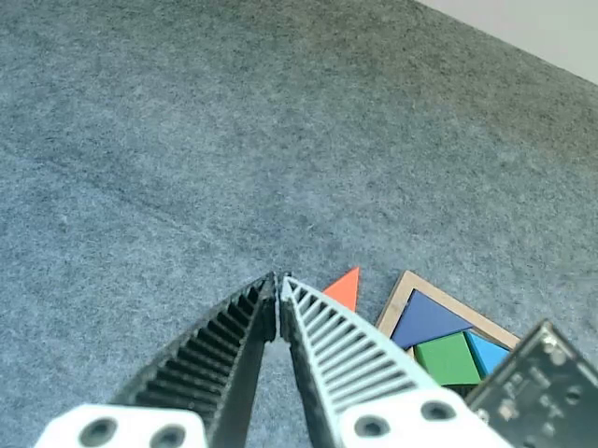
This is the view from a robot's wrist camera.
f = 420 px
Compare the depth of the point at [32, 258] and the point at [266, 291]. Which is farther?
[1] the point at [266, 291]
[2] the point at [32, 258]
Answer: 2
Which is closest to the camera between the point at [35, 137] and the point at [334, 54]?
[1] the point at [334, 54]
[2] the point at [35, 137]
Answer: 2
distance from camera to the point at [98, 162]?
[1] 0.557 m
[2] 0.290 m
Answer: 2
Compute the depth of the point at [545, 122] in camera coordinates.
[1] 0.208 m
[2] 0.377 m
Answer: 2
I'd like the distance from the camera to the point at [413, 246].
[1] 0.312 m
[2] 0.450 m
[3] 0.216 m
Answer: 1
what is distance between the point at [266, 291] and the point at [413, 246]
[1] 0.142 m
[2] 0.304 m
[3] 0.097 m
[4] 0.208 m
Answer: 4
